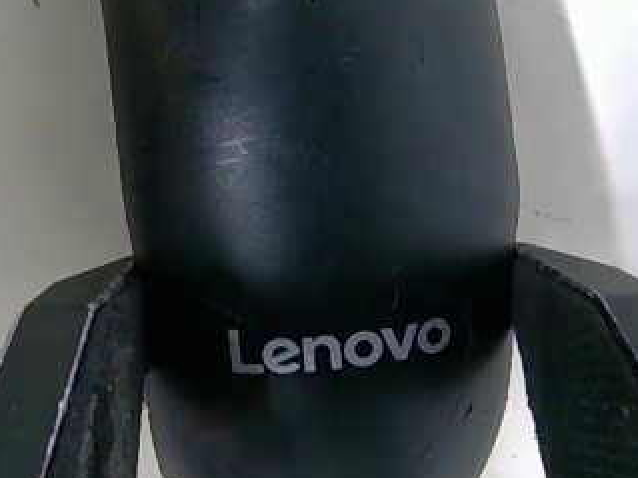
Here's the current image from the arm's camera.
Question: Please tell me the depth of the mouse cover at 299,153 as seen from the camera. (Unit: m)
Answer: 0.089m.

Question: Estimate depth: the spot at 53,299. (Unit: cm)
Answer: 7.9cm.

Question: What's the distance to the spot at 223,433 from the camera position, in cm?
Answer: 9.1cm.

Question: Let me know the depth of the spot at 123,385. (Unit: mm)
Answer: 82mm.

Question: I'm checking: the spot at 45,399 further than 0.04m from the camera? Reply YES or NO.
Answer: YES.

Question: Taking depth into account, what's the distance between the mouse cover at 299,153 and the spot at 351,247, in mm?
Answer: 12mm.

